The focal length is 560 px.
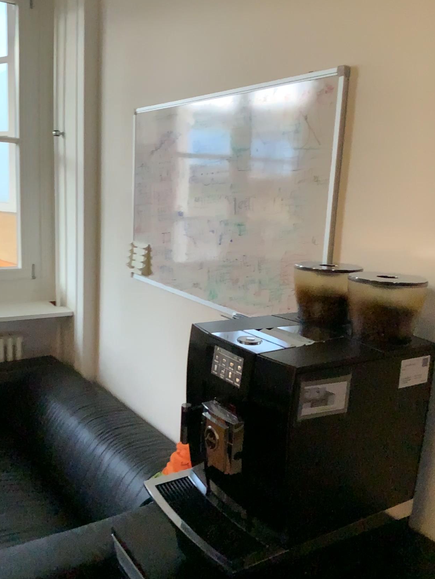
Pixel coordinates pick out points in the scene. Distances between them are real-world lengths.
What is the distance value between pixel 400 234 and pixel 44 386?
205cm

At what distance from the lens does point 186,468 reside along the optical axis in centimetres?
150

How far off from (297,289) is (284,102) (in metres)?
0.58

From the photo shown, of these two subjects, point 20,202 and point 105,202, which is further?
point 20,202

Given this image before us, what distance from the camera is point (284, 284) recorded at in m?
1.56

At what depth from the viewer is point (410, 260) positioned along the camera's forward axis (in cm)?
121

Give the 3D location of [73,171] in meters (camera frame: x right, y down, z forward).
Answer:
(-0.77, -0.63, 2.98)

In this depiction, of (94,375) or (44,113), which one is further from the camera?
(44,113)

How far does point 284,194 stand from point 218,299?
47cm

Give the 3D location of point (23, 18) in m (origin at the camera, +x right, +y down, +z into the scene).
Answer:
(-1.05, -1.47, 3.02)

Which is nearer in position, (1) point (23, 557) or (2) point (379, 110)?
(2) point (379, 110)

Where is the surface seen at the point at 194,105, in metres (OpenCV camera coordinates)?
(-0.08, -0.63, 1.91)

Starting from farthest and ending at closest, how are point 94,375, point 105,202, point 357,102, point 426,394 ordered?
1. point 94,375
2. point 105,202
3. point 357,102
4. point 426,394

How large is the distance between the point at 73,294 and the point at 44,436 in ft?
2.93

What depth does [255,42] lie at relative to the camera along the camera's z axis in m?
1.63

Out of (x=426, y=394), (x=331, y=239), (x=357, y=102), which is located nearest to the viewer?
(x=426, y=394)

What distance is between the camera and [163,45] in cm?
210

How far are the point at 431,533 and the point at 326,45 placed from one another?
117 centimetres

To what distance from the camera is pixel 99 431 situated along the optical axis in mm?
2251

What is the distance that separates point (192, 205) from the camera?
197 cm

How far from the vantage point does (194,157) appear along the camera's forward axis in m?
1.94

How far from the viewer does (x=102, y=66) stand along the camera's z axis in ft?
8.56

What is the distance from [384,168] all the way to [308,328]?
0.40m
